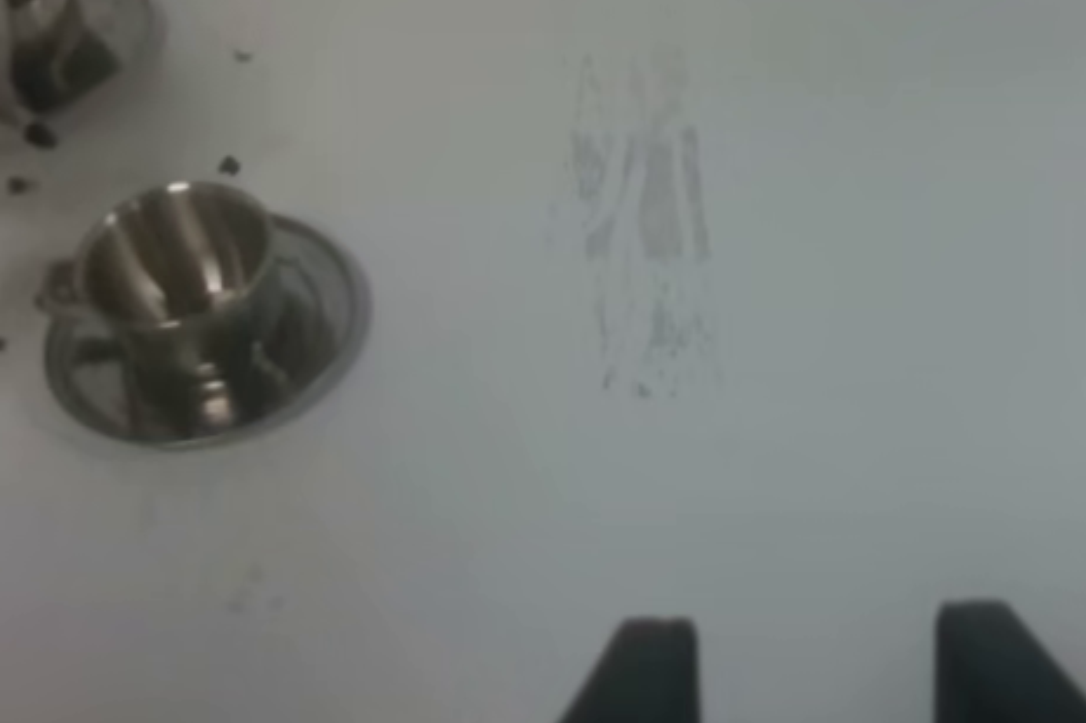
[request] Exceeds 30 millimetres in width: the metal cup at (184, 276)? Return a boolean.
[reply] True
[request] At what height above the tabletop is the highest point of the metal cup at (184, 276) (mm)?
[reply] 43
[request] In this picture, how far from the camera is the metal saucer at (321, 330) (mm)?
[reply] 455
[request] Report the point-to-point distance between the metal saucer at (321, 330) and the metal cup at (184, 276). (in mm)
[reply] 44
